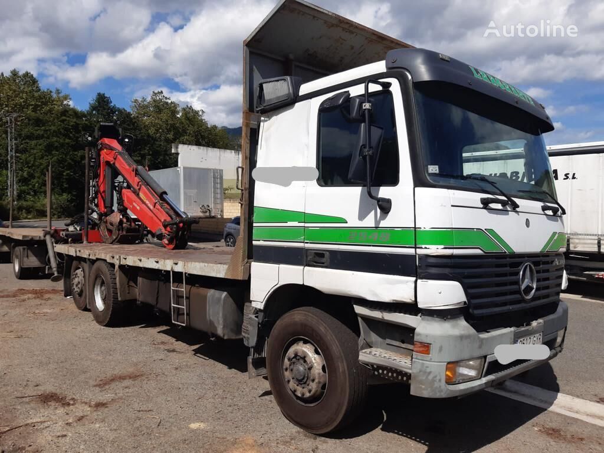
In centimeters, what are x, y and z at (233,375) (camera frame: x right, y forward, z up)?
(-76, 544, -165)

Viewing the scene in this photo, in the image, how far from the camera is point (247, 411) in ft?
14.6

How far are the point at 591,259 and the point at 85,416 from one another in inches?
403

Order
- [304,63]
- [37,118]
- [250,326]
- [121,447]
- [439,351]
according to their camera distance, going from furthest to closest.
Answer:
1. [37,118]
2. [304,63]
3. [250,326]
4. [121,447]
5. [439,351]

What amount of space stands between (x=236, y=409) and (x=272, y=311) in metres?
0.95

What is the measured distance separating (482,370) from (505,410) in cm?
155

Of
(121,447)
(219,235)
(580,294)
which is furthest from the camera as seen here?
(219,235)

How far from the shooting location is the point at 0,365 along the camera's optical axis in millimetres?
5723

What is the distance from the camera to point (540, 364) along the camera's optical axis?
154 inches

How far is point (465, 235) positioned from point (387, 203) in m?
0.57

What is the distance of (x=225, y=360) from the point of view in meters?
5.99

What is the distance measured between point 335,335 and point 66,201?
156ft

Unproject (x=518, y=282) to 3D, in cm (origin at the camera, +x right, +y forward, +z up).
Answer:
(160, 364, -41)

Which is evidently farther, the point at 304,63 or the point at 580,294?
the point at 580,294

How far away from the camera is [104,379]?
5277 mm

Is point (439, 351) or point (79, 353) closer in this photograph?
point (439, 351)

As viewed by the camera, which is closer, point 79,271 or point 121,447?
point 121,447

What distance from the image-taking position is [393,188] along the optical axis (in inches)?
136

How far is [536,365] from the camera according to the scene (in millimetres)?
3855

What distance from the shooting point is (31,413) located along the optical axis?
4.38 metres

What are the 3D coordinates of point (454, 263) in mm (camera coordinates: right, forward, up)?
(999, 3221, -245)

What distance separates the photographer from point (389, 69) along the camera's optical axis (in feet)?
11.7

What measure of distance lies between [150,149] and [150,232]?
52.8 m
